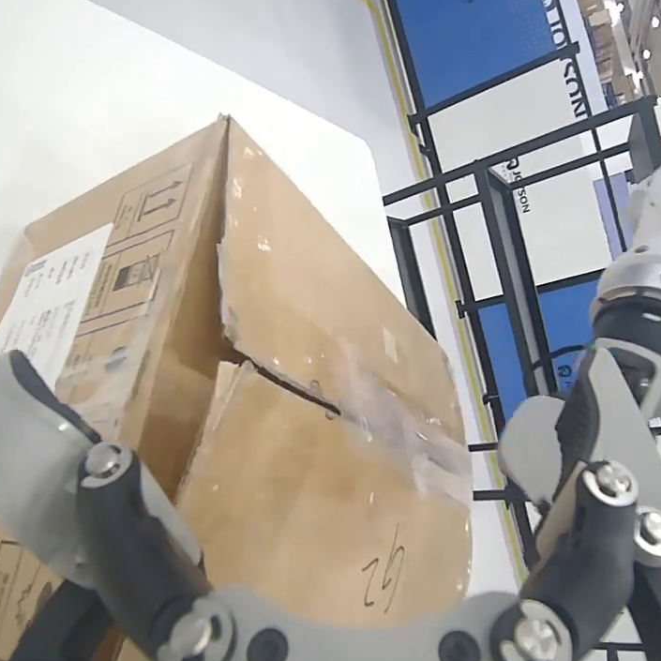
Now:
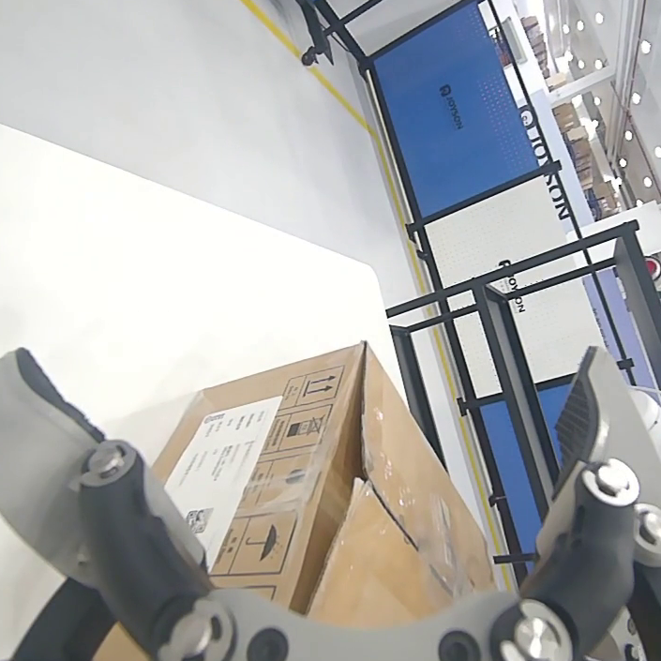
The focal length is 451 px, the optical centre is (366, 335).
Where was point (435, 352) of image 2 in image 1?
[434, 248]
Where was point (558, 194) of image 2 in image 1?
[575, 87]
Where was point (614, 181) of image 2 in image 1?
[635, 75]
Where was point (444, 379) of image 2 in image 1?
[443, 279]
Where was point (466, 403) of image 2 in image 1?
[464, 306]
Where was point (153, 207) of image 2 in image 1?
[108, 33]
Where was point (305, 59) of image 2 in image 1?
out of view
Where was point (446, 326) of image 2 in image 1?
[446, 220]
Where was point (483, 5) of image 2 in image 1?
out of view
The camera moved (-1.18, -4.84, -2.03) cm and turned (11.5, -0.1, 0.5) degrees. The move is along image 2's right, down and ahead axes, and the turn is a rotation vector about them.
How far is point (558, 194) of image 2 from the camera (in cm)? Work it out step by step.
In image 1: (575, 87)
Lens distortion: small
Without the rotation = (575, 87) rotated by (-11.5, 0.1, -0.5) degrees = (557, 193)
Disparity in x = 557 − 558 = -1 px, too small to triangulate
Depth by eye ≈ 291.7 cm
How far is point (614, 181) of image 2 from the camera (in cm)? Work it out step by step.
In image 1: (635, 75)
Lens distortion: too large to triangulate
Depth by eye ≈ 437.6 cm
